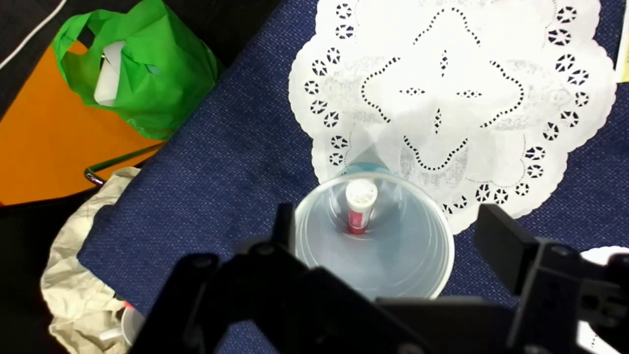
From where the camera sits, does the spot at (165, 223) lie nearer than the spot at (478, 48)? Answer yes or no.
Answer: no
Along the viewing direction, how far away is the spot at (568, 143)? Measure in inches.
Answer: 11.5
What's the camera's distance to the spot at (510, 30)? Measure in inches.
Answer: 11.0
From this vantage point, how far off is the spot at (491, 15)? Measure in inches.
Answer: 11.0
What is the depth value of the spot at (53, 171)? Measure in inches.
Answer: 44.6
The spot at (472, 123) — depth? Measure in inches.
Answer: 11.8
